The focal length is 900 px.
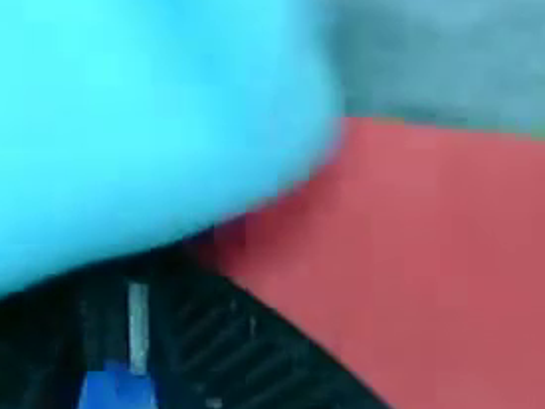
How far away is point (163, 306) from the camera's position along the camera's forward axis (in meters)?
0.111

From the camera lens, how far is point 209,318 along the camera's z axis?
0.109 metres

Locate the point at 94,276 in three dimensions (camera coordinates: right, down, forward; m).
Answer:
(-0.024, 0.010, 0.120)

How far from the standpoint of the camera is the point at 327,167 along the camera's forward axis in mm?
142

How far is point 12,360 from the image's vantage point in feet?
0.328

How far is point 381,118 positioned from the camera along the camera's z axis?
0.143 metres

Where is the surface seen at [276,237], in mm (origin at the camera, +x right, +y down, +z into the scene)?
(1, 5, 140)

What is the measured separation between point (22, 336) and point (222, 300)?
0.080 ft

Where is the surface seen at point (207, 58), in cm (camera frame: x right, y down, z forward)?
(-0.9, -2.0, 12.4)

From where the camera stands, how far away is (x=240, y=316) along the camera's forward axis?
0.109 metres

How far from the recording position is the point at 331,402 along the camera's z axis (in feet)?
0.313

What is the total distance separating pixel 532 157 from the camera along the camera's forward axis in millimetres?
144

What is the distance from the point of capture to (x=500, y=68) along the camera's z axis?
0.473 ft
